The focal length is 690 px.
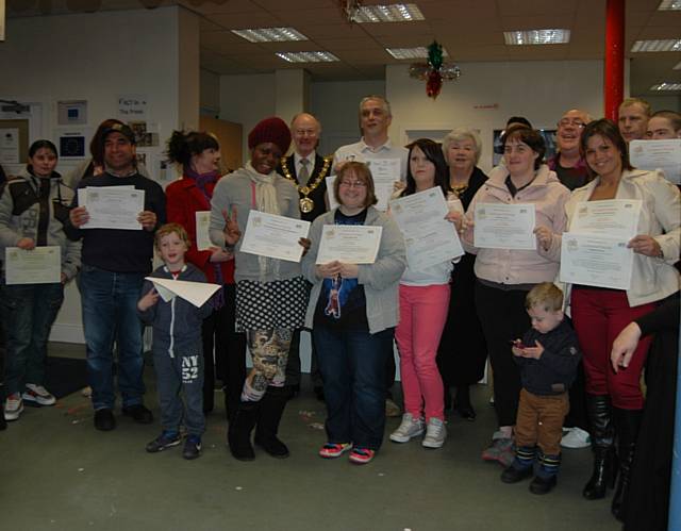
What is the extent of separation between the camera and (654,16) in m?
7.12

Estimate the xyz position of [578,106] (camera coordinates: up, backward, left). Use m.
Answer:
(2.17, -9.43, -3.25)

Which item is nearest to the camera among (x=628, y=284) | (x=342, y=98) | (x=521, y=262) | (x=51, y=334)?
(x=628, y=284)

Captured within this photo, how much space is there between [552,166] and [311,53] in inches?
241

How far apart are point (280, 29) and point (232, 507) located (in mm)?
6270

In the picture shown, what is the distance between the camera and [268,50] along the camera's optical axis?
9.07m

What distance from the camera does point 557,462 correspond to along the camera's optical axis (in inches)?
120

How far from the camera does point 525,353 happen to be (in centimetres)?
301

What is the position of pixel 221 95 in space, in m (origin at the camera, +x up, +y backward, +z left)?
(2.78, -11.25, 1.93)

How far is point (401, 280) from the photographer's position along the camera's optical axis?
11.6ft

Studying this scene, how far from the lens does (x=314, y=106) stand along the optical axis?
1160cm

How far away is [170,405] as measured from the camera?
138 inches

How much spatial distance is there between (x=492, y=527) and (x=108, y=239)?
7.91 feet

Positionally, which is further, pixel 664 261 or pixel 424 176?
pixel 424 176

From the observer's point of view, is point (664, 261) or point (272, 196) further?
point (272, 196)

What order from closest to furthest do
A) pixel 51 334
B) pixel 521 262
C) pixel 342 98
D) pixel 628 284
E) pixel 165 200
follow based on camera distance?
pixel 628 284
pixel 521 262
pixel 165 200
pixel 51 334
pixel 342 98

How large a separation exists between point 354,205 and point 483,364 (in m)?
1.44

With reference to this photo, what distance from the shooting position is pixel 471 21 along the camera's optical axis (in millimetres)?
7371

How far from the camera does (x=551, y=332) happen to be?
118 inches

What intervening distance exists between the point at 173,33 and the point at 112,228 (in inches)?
130

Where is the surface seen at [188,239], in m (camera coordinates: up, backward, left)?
(0.13, -3.61, 0.79)

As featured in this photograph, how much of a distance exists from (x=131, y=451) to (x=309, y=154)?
1.93 meters
